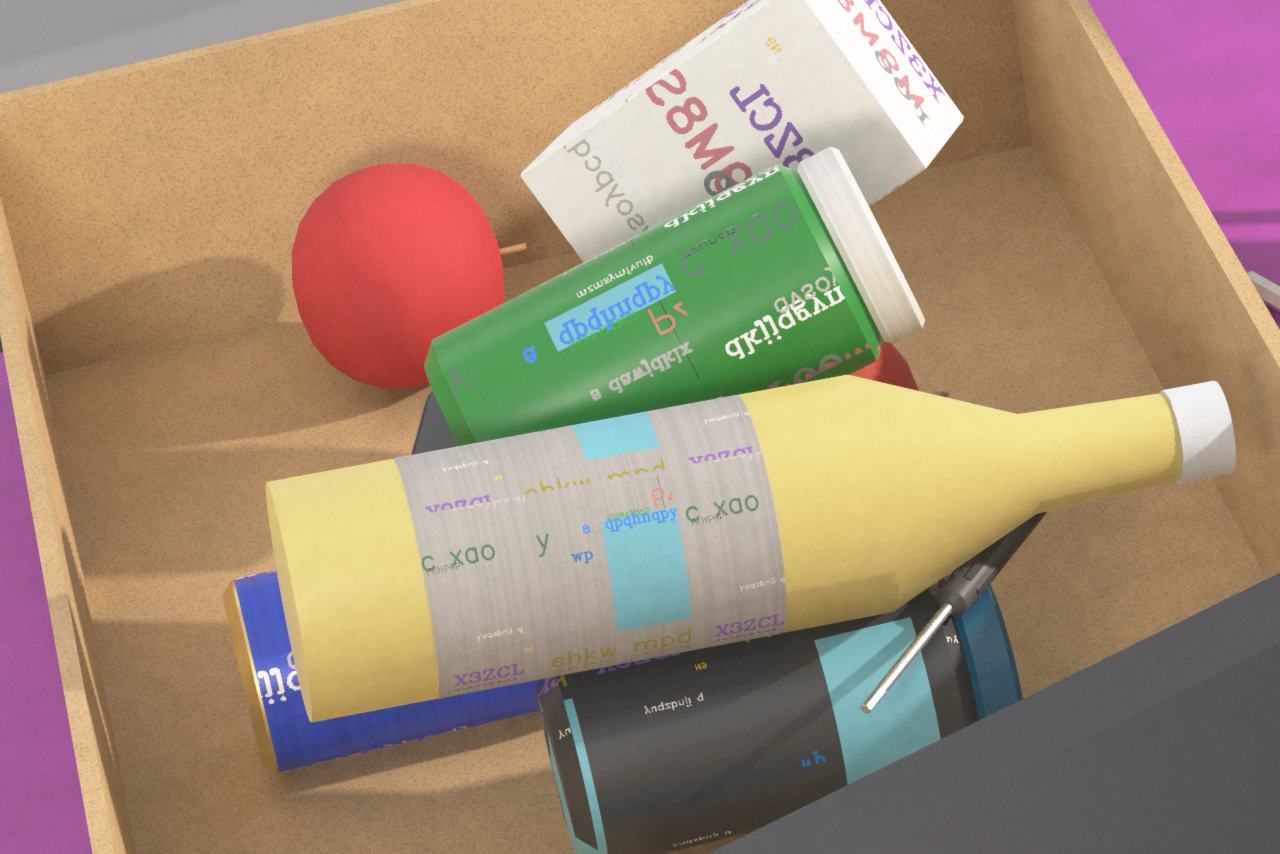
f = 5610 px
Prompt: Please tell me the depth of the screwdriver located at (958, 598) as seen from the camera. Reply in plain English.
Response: The screwdriver located at (958, 598) sits about 1.77 m away.

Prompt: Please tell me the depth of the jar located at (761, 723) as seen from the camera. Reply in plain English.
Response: The jar located at (761, 723) sits about 1.76 m away.

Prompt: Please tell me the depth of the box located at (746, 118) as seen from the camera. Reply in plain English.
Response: The box located at (746, 118) sits about 1.89 m away.

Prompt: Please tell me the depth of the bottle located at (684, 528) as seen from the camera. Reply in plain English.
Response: The bottle located at (684, 528) sits about 1.72 m away.

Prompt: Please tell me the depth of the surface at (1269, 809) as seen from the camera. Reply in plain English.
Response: The surface at (1269, 809) sits about 1.14 m away.

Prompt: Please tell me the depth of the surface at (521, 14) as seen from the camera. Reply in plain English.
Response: The surface at (521, 14) sits about 2.08 m away.

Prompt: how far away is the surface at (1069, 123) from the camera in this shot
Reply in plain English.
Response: Around 2.06 m.

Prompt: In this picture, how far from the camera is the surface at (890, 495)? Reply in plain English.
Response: Roughly 1.73 m from the viewpoint.

